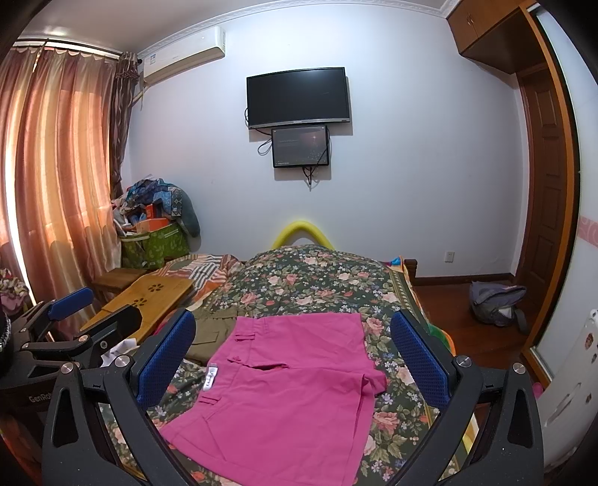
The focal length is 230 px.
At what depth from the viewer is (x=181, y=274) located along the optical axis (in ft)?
3.646

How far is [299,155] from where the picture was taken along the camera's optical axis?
150.4 centimetres

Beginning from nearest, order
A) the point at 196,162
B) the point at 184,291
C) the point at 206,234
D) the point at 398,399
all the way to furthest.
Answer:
the point at 398,399 < the point at 184,291 < the point at 196,162 < the point at 206,234

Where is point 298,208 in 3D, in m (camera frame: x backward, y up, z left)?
(-1.707, 0.297, -0.041)

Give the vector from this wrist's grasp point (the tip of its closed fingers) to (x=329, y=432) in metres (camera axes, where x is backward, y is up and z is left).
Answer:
(-0.126, -0.232, -0.053)

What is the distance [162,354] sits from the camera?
7.7cm

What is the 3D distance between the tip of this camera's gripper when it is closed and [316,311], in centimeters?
47.9

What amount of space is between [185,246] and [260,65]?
1.637 m

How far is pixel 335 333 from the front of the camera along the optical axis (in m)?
0.506

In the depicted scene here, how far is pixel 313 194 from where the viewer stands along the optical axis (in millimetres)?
1655

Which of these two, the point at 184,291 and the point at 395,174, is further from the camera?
the point at 395,174

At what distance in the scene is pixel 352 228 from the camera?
1.689 m

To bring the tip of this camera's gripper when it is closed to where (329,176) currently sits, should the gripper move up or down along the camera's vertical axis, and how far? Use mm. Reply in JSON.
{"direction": "up", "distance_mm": 551}

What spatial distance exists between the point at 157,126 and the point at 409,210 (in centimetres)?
228.8

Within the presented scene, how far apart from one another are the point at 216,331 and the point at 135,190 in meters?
1.716

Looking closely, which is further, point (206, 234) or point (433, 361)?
point (206, 234)

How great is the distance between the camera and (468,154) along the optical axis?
131.4 centimetres

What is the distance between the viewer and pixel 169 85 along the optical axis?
150.2 cm

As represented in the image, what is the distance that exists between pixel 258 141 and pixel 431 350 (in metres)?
1.756

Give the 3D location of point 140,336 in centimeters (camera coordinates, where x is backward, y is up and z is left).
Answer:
(-61.1, -29.7, 51.1)

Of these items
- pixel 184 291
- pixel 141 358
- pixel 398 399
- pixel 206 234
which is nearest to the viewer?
pixel 141 358

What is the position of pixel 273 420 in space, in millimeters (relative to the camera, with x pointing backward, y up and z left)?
(-276, -258, 28)

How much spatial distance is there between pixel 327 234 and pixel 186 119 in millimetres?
1533

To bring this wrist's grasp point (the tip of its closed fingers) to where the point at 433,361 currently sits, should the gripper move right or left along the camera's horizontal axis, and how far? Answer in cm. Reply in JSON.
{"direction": "right", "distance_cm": 5.4}

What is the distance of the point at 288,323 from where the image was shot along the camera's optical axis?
1.788 ft

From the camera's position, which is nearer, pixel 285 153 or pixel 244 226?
pixel 285 153

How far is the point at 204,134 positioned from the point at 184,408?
185.6 centimetres
